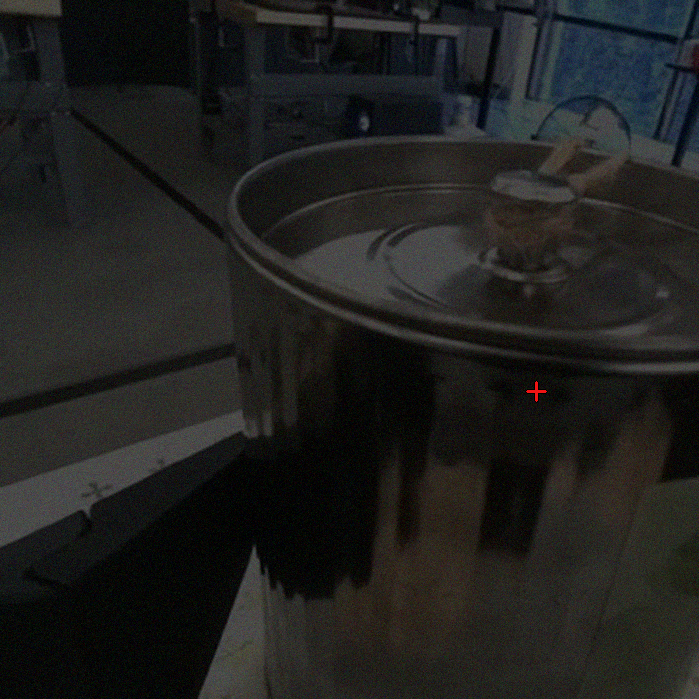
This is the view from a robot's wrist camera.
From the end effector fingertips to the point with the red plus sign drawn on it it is 5.3cm.
